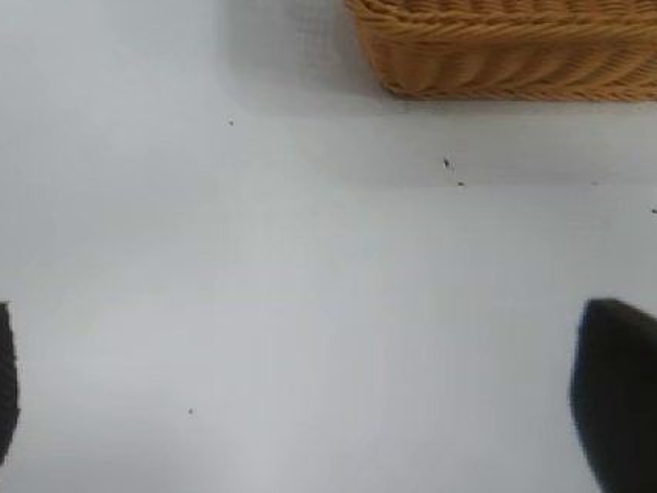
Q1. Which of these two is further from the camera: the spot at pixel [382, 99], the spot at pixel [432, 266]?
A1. Looking at the spot at pixel [382, 99] and the spot at pixel [432, 266], the one further back is the spot at pixel [382, 99].

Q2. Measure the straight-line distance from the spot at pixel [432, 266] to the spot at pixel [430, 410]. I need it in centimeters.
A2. The actual distance between the spot at pixel [432, 266] and the spot at pixel [430, 410] is close to 7.0 centimeters.

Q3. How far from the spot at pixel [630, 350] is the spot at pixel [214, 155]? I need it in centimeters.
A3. The vector from the spot at pixel [214, 155] to the spot at pixel [630, 350] has a length of 31.3 centimeters.

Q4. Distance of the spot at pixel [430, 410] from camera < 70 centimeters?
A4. Yes.

